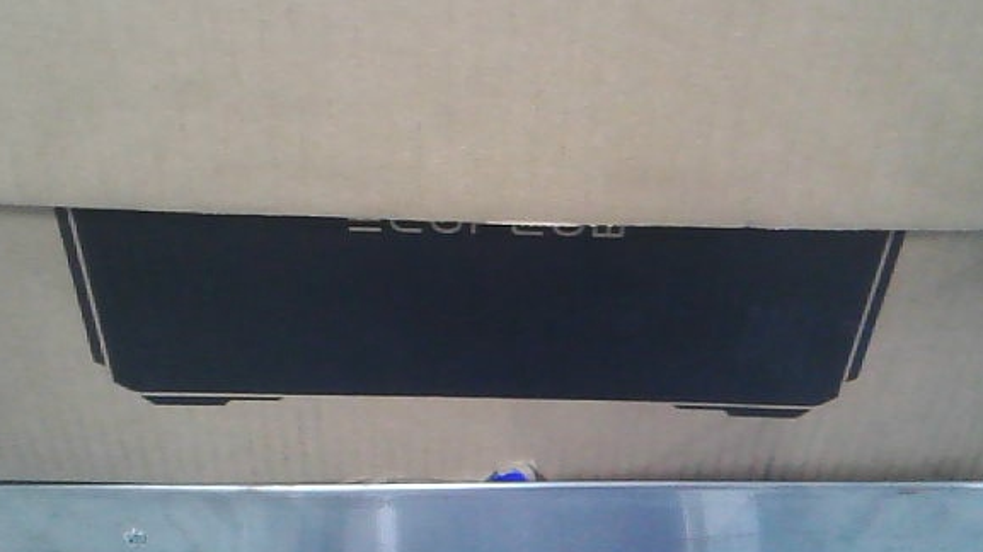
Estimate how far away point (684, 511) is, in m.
0.308
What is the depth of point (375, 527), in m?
0.314
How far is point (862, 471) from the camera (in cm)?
30.6
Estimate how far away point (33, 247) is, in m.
0.253
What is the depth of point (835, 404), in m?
0.291
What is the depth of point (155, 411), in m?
0.287
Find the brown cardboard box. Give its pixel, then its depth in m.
(224, 218), 0.250 m
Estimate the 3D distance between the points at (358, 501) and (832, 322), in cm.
17.6
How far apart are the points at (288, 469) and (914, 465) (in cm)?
22.6
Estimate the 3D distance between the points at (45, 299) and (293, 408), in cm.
8.5
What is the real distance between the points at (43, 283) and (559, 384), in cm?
16.6
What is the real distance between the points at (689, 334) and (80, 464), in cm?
21.8
